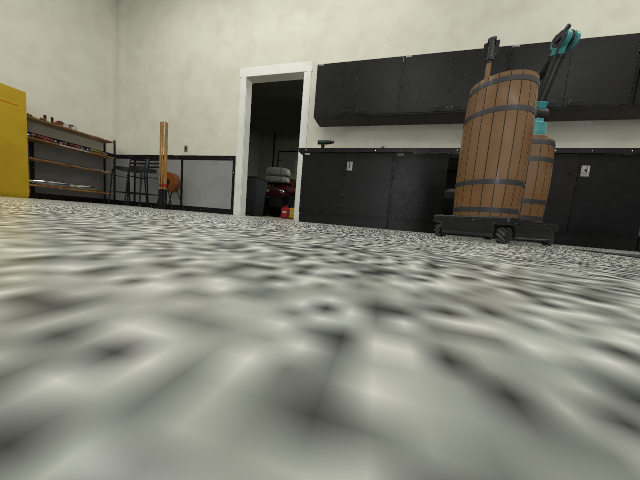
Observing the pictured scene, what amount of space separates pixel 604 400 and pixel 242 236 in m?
0.536

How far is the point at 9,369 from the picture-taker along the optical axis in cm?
7.2

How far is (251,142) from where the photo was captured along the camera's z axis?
833.3 cm

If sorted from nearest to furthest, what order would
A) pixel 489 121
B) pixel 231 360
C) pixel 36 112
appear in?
pixel 231 360 → pixel 489 121 → pixel 36 112

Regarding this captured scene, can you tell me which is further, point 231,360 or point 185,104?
point 185,104

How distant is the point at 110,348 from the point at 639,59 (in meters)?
4.474

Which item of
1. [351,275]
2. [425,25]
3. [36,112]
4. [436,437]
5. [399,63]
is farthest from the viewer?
[36,112]

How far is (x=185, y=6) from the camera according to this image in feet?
13.377

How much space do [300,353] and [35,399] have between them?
7.6 cm

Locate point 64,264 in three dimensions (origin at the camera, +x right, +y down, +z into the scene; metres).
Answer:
(-0.214, 0.021, 0.189)

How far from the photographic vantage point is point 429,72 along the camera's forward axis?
9.246 ft

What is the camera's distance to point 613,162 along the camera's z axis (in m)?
2.145

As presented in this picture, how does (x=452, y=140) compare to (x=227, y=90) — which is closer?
(x=452, y=140)

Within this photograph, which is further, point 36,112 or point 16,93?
point 36,112

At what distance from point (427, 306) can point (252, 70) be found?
188.98 inches

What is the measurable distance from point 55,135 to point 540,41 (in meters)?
7.370

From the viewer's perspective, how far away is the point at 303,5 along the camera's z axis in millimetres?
3523

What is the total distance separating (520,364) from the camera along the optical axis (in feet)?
0.322

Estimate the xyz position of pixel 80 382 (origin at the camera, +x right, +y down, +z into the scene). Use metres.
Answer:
(-0.073, 0.043, 0.069)

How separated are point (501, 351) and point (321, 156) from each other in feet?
9.805

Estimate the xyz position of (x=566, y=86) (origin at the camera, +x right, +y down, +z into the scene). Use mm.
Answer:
(2708, -1686, 2480)

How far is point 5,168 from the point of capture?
10.220 ft

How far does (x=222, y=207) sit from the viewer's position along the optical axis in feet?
13.596
